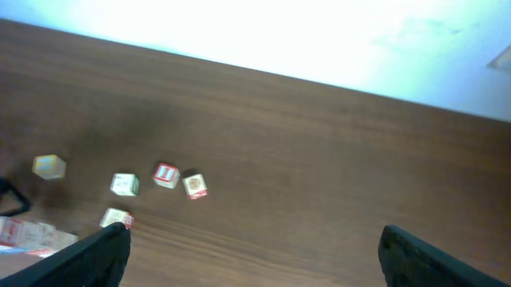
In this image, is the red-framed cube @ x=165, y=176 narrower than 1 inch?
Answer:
no
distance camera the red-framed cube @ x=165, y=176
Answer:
~17.4 inches
